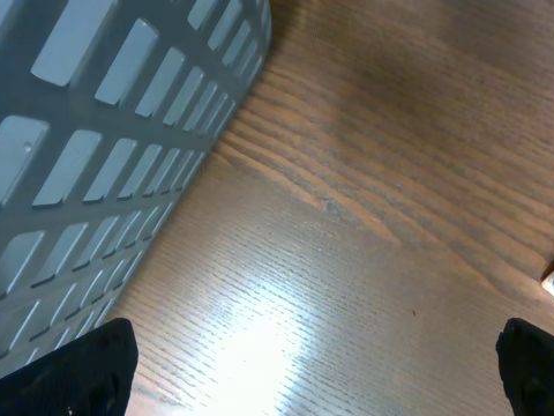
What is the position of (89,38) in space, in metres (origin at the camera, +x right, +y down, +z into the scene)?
(-0.051, -0.046, 0.107)

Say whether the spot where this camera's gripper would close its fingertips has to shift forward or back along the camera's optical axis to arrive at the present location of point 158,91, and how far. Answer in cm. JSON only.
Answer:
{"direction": "forward", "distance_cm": 6.6}

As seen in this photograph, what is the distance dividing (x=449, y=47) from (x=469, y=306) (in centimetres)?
18.5

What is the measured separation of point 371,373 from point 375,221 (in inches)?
4.42

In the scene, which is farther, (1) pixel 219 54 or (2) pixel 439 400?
(2) pixel 439 400

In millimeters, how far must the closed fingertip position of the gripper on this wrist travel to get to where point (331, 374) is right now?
203

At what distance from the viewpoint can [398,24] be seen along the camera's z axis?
0.260 metres

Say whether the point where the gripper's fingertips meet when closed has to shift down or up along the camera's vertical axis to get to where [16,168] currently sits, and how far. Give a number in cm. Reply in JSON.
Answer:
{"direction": "up", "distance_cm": 4.5}

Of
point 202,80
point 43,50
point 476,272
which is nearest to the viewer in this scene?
point 43,50

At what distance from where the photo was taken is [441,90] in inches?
10.05

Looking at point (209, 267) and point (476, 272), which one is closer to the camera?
point (476, 272)

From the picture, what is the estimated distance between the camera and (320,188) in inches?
10.74

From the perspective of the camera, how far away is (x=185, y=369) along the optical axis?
0.971 ft

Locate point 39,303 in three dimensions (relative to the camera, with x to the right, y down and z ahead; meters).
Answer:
(-0.105, 0.043, 0.177)

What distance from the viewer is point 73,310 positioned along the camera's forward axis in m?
0.223

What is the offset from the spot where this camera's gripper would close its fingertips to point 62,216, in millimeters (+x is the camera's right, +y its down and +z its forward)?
(-90, -31, 56)

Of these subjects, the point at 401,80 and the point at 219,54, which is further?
the point at 401,80

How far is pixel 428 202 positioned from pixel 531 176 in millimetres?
73

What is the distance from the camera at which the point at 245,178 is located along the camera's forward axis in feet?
0.930

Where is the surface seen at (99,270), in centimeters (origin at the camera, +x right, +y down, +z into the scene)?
(-10.1, 3.6, 22.4)

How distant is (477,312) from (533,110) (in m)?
0.148

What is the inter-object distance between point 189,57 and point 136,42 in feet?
0.135

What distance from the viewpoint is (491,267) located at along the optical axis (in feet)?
0.824

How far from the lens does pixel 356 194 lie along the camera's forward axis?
0.879 ft

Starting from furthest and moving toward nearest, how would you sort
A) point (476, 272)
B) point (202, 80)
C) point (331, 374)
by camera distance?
point (331, 374)
point (476, 272)
point (202, 80)

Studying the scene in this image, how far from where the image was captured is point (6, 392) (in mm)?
66

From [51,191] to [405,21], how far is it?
0.245m
